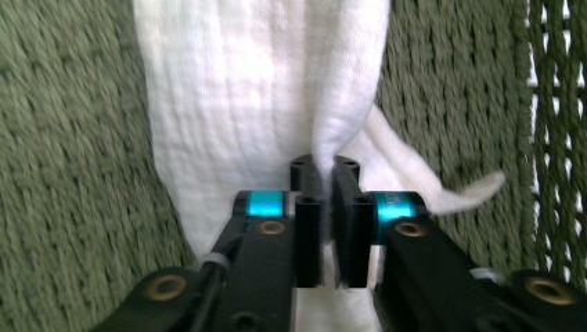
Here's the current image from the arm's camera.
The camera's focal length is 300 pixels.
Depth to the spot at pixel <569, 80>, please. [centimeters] 11.6
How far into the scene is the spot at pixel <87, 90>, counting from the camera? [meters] 0.110
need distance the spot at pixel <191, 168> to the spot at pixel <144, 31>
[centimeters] 4.4
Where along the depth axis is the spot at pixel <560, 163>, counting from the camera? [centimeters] 12.8
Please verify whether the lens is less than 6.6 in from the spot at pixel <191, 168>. Yes
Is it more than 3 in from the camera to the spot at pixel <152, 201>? Yes
